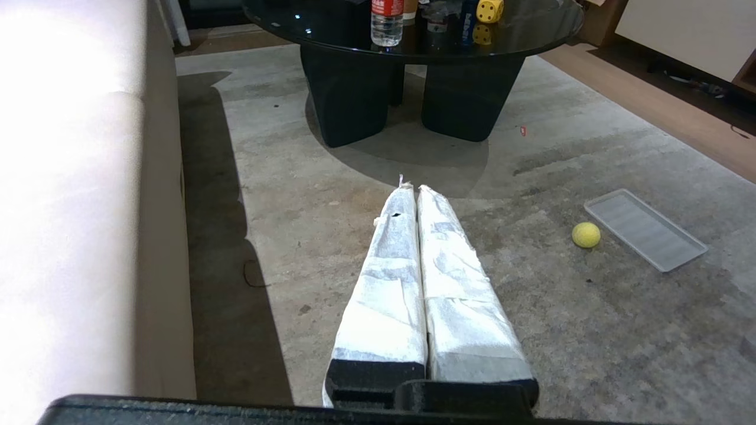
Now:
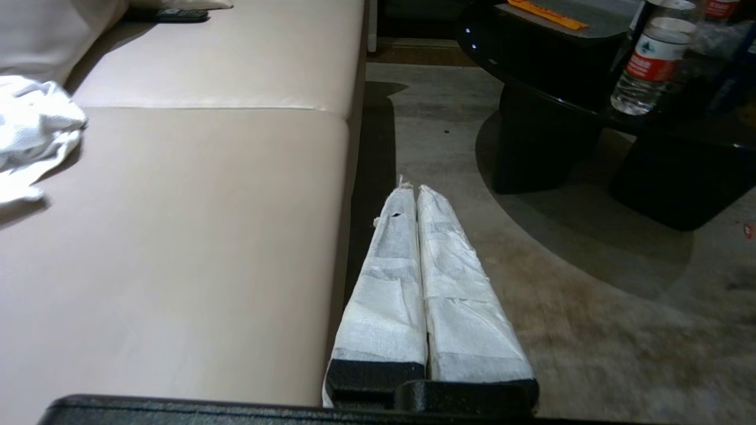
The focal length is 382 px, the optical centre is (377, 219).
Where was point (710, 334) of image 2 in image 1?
[505, 209]
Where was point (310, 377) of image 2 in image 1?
[121, 287]
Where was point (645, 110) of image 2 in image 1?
[397, 40]
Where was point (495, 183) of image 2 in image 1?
[327, 139]
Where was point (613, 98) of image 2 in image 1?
[372, 36]
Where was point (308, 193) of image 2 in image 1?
[102, 158]
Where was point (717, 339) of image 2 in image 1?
[510, 211]
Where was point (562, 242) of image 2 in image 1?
[391, 173]
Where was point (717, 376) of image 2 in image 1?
[512, 236]
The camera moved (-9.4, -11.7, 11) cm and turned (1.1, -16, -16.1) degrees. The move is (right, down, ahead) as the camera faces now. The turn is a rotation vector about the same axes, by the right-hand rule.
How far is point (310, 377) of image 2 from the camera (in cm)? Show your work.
Same point in image 1: (121, 287)
Lens distortion: small
Corrected for the turn = (121, 287) rotated by (-1.1, 16, 16.1) degrees = (245, 235)
Parallax in y = 235 - 377 = -142 px
Pixels from centre = 235 - 219 = 16 px
Depth = (focal length × move down - pixels from centre × move ahead) / parallax = (382 × (-11.7) - 16 × 11) / (-142) = (-4469.4 - 176) / (-142) = -4645.4 / (-142) = 32.7 cm
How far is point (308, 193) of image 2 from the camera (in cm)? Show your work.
Same point in image 1: (102, 158)
Lens distortion: small
Corrected for the turn = (102, 158) rotated by (-1.1, 16, 16.1) degrees = (261, 123)
Parallax in y = 123 - 193 = -70 px
Pixels from centre = 123 - 219 = -96 px
Depth = (focal length × move down - pixels from centre × move ahead) / parallax = (382 × (-11.7) - (-96) × 11) / (-70) = (-4469.4 - (-1056)) / (-70) = -3413.4 / (-70) = 48.8 cm
